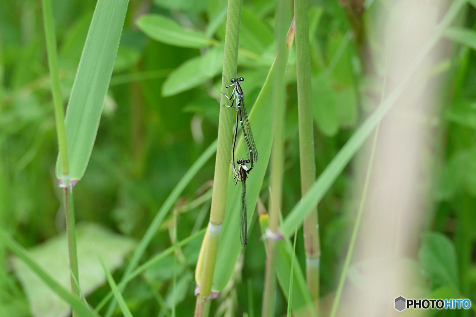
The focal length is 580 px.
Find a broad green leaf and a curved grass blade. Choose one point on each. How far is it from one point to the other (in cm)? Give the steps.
Broad green leaf: pixel (171, 32), depth ≈ 30.0 cm
Curved grass blade: pixel (149, 265), depth ≈ 23.7 cm
Gap in the image plane ≈ 10.8 cm
Depth gap = 30.0 - 23.7 = 6.3 cm
Distance = √(gap in the image plane² + depth gap²) = √(10.8² + 6.3²) = 12.5 cm
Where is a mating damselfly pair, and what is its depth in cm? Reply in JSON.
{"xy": [249, 146], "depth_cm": 20.3}
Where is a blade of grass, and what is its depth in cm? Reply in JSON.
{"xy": [253, 187], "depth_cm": 21.0}
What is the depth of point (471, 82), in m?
0.40
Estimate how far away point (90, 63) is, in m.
0.21
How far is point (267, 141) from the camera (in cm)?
20.4
